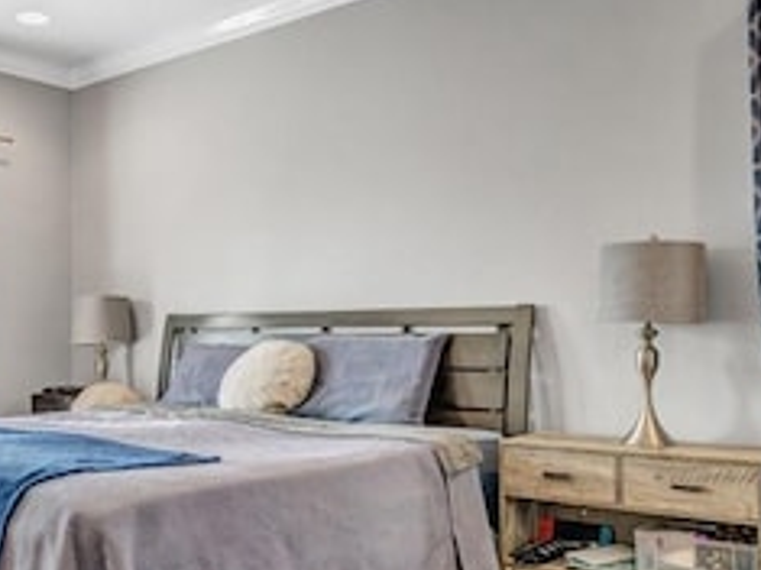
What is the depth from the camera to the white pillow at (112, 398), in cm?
482.0
